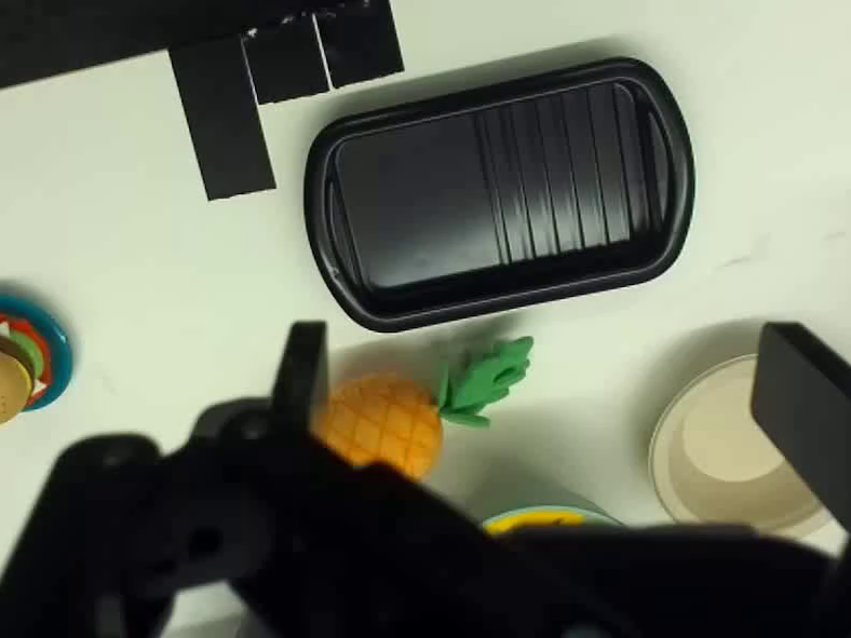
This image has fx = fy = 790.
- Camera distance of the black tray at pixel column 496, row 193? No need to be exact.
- 55 cm
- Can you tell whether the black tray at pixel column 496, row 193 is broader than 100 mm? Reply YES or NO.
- YES
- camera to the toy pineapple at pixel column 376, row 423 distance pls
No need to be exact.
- 53 cm
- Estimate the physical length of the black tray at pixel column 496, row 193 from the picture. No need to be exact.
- 26 cm
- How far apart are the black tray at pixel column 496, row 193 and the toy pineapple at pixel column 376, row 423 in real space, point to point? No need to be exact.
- 18 cm
